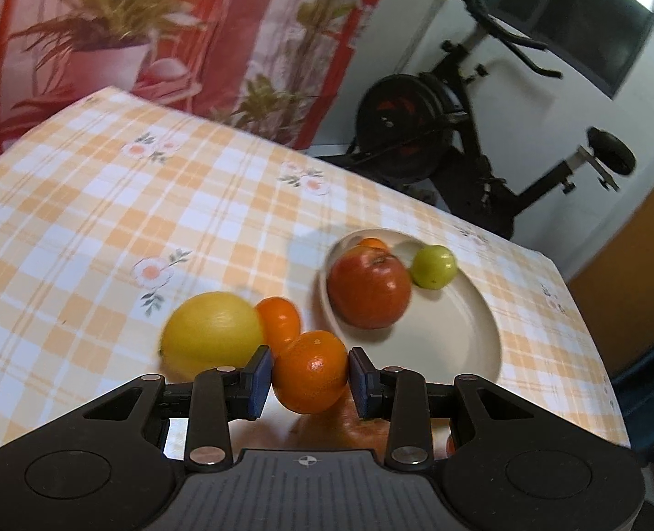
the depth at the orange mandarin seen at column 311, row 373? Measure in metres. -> Approximately 0.136 metres.
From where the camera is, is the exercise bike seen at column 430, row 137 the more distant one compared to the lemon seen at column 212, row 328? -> Yes.
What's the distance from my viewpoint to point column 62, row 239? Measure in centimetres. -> I'd say 21.8 centimetres.
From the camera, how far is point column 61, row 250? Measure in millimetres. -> About 212 millimetres from the camera.
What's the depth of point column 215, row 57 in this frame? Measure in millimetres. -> Maybe 568 millimetres.
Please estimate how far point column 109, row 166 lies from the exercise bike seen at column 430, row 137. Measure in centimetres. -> Just about 121.6 centimetres.
